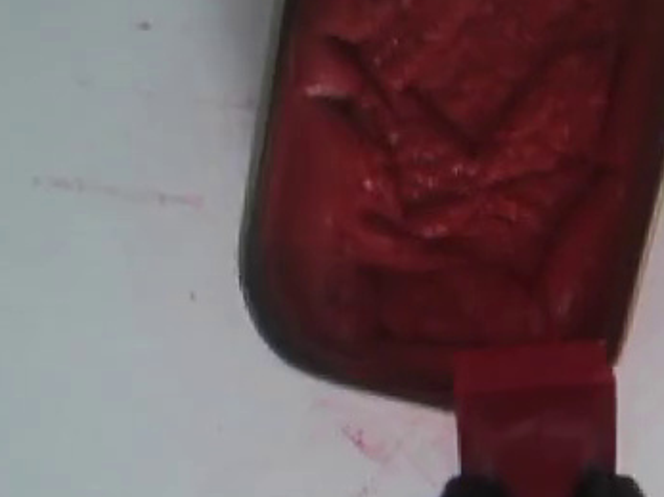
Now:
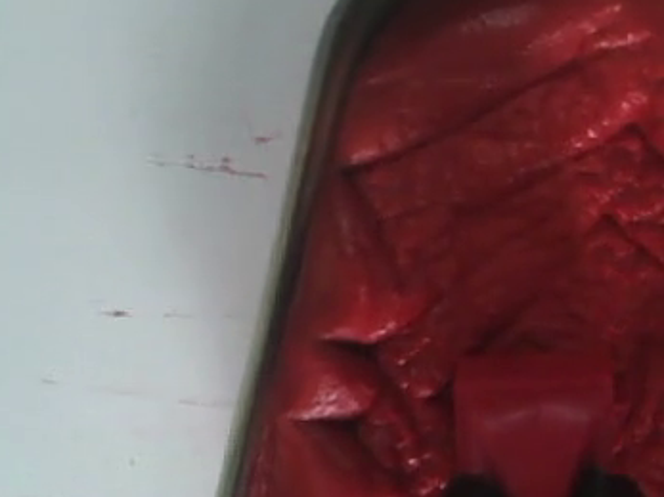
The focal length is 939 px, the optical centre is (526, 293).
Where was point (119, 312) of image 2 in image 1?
[148, 24]
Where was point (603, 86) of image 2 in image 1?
out of view
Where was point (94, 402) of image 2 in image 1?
[126, 95]
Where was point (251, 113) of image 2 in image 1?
out of view
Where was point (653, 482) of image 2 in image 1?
[550, 155]
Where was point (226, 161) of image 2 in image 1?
out of view
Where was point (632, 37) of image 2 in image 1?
out of view
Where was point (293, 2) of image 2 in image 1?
out of view
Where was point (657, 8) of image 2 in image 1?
out of view
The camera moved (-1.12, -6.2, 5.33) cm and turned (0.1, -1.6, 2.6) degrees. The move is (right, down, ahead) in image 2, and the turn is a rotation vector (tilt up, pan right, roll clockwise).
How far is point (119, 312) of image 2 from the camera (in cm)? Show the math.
Same point in image 1: (148, 24)
Lens distortion: small
Corrected for the turn = (148, 24) rotated by (-0.1, 1.6, -2.6) degrees = (167, 45)
Disparity in y = 45 - 312 = -267 px
Pixels from centre = 45 - 293 = -248 px
Depth = (focal length * move down - pixels from centre * move ahead) / disparity = (939 * (-6.2) - (-248) * 5.33) / (-267) = (-5821.8 - (-1321.84)) / (-267) = -4499.96 / (-267) = 16.9 cm
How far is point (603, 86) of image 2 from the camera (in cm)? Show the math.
Same point in image 1: out of view, so can't triangulate
Depth ≈ 14.6 cm
